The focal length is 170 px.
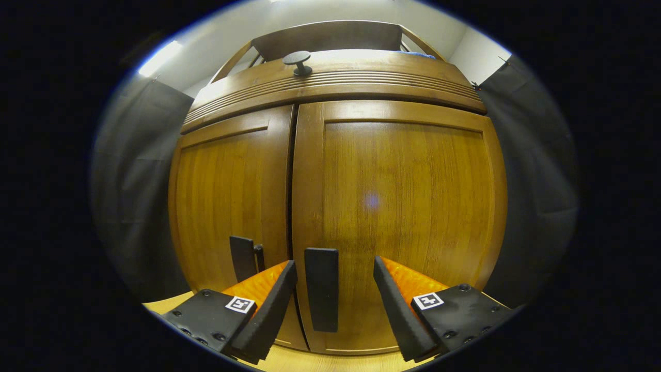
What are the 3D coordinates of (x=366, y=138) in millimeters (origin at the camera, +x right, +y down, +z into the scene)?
(38, -63, 167)

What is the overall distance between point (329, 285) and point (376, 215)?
0.302 feet

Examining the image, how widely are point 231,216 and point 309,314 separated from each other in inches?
7.28

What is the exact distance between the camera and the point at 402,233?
0.15m

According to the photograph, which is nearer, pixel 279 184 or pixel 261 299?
pixel 261 299

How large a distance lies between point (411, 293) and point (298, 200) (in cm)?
14.4

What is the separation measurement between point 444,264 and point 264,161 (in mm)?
258

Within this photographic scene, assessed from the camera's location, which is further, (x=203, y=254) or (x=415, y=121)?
(x=203, y=254)

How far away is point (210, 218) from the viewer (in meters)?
0.20

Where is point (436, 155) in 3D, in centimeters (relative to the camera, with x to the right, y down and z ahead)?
(11.5, -4.3, 15.3)

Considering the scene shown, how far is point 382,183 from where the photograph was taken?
162 mm

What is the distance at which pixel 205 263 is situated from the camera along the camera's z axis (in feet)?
0.64

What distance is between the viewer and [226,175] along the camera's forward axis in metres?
0.19

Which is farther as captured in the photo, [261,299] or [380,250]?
[380,250]

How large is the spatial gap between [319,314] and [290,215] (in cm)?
13.2

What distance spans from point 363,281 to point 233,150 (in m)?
0.25

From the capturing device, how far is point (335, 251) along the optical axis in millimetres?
135

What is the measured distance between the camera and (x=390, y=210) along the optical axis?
0.16 m

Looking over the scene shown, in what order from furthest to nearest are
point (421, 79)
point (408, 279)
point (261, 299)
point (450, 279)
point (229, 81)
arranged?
point (229, 81) > point (421, 79) > point (450, 279) > point (408, 279) > point (261, 299)

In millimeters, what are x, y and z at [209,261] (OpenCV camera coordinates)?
(-201, 134, 192)

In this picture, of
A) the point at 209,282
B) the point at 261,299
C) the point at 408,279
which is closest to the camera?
the point at 261,299

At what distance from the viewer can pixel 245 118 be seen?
193 mm

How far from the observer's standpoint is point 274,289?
0.289 ft
